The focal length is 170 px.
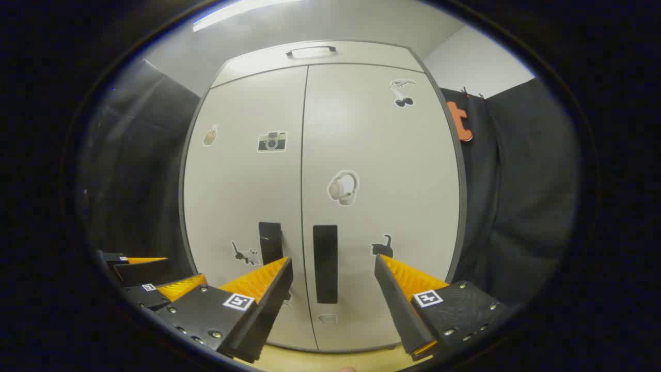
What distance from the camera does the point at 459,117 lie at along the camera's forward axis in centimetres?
60.0

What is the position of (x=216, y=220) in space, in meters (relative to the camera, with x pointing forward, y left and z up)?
(0.209, 0.180, -0.054)

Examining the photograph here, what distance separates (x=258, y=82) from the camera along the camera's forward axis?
0.231 metres

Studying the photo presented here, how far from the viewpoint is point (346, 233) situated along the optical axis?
205 mm

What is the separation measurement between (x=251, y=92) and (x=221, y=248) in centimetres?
31.4

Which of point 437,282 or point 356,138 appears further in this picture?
point 356,138

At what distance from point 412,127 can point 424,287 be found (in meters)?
0.233

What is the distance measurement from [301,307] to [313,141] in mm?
291

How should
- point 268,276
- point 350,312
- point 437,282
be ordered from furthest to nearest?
point 350,312 → point 268,276 → point 437,282

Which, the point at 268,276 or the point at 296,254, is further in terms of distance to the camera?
the point at 296,254

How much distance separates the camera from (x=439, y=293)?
66 mm

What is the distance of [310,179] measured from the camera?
21.2cm

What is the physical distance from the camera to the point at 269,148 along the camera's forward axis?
217mm

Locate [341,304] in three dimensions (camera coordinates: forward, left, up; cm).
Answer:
(19.6, -1.5, -19.9)

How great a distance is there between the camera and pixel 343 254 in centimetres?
20.2

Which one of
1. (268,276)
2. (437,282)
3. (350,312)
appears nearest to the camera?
(437,282)

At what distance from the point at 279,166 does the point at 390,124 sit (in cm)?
17.4

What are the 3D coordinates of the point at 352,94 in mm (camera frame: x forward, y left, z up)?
(222, -33, 173)

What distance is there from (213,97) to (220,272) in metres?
0.399

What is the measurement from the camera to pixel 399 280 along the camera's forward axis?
100 millimetres

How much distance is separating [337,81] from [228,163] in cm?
23.7

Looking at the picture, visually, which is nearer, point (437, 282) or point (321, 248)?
point (437, 282)

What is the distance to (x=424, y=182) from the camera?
0.674 ft
